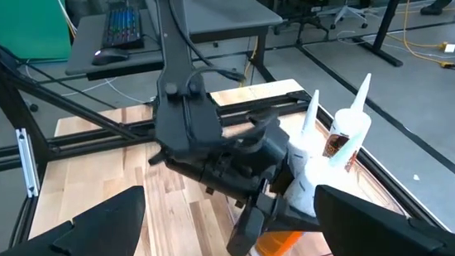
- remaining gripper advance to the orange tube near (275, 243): 20 cm
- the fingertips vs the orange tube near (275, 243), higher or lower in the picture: higher
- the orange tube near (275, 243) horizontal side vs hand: right
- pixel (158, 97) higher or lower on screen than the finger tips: higher
